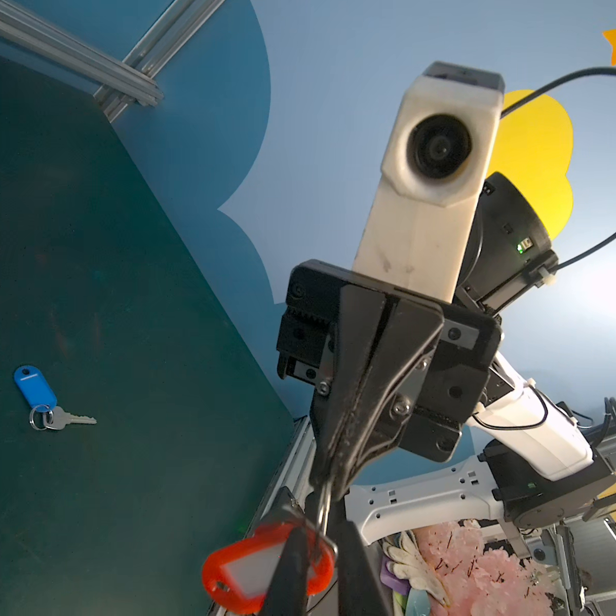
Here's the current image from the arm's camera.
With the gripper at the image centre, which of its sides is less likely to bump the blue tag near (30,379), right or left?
right
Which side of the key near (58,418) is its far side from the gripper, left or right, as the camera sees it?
left
